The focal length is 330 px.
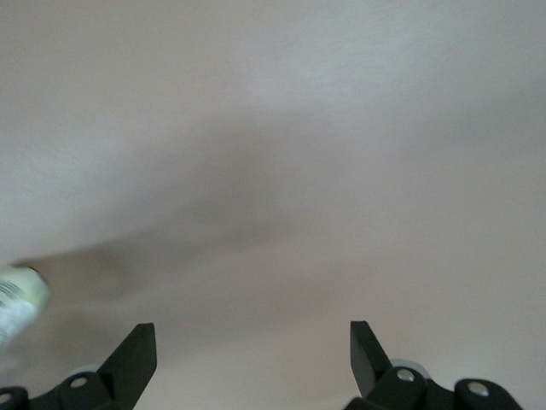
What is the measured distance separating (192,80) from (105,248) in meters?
0.24

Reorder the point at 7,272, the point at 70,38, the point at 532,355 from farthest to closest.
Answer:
the point at 532,355 > the point at 7,272 > the point at 70,38

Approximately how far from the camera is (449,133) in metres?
0.38

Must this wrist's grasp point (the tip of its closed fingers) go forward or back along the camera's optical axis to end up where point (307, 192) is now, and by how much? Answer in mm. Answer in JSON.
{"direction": "forward", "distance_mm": 238}

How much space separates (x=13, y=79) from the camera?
14.45 inches

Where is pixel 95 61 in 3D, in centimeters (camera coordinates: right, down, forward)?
(-19.8, -15.9, 36.0)

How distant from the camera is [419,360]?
476mm

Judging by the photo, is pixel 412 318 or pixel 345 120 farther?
pixel 412 318

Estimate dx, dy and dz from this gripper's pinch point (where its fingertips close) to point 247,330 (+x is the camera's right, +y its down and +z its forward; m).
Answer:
(-0.027, 0.114, 0.300)

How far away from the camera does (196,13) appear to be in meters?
0.34

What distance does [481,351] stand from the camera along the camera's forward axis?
1.540 feet

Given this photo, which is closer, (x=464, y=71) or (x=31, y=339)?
(x=464, y=71)

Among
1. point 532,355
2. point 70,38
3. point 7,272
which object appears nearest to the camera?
point 70,38

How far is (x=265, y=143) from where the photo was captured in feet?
1.26

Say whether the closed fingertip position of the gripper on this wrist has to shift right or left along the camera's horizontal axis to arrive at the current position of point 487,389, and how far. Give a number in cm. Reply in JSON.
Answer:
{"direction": "right", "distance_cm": 7.1}

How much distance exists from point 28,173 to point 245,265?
0.29m

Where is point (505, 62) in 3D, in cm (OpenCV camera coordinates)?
(25.0, -15.6, 35.5)

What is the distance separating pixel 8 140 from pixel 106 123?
12.2 cm

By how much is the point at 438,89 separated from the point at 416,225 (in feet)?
0.53

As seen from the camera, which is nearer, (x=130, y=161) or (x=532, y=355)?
(x=130, y=161)

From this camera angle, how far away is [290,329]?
1.516 feet

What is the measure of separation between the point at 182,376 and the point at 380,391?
471 mm

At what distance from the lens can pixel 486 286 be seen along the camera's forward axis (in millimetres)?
438

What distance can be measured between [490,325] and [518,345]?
5.6 centimetres

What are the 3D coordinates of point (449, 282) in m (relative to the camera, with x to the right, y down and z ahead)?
(0.232, 0.101, 0.437)

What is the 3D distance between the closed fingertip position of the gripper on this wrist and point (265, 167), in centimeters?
25.3

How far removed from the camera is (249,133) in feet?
1.25
